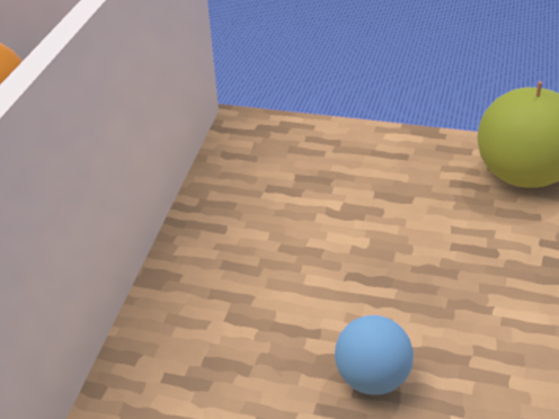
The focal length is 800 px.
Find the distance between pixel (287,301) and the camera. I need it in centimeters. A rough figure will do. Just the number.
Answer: 47
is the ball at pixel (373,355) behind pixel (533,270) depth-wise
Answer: no
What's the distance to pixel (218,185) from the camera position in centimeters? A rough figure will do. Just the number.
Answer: 56
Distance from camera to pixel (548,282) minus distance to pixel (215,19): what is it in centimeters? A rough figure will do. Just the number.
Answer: -173
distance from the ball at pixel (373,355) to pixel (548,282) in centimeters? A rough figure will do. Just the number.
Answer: 14
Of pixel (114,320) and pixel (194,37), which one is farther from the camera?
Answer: pixel (194,37)
